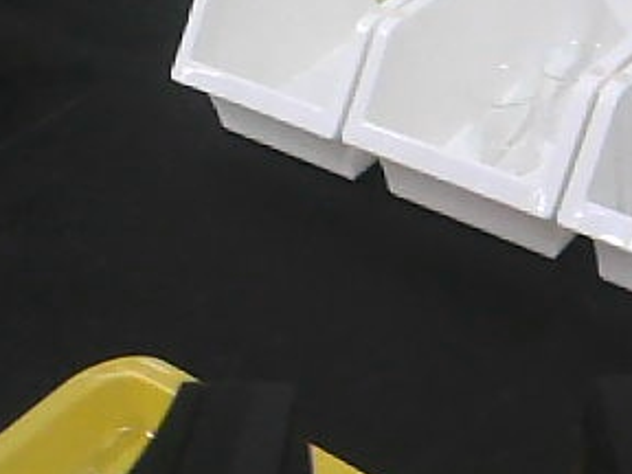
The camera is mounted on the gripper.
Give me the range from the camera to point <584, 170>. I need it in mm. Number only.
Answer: 568
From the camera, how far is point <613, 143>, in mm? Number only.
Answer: 570
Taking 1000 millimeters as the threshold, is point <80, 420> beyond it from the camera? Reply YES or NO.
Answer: NO
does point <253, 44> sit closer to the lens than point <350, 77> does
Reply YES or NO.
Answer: NO
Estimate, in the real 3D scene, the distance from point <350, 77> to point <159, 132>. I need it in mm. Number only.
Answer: 201
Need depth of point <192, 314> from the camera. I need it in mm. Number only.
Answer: 655
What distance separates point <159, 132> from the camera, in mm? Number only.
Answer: 815
